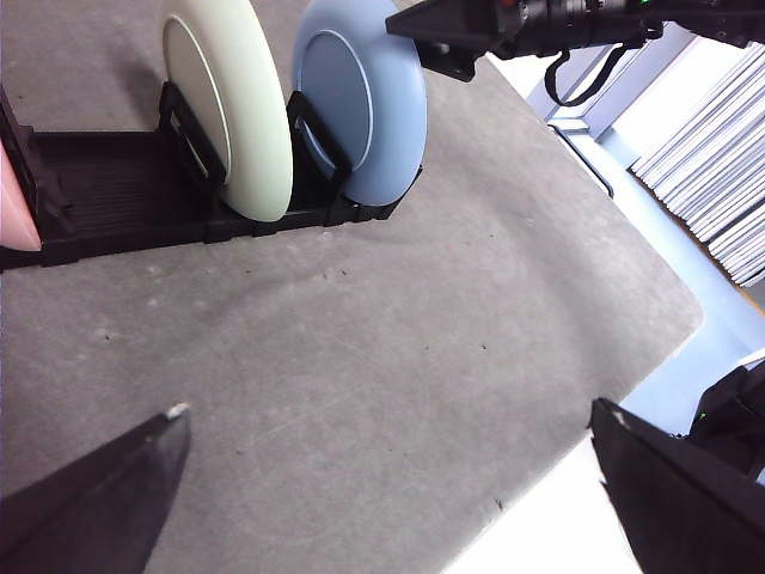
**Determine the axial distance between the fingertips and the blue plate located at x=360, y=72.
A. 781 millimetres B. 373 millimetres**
B

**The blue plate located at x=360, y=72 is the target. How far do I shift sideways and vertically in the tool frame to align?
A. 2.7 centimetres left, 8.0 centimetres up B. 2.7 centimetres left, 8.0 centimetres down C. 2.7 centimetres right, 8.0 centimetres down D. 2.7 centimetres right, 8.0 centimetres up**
A

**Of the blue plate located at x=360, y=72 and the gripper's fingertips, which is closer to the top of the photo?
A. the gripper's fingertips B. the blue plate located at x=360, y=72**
B

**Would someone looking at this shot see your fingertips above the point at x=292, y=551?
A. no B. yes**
B

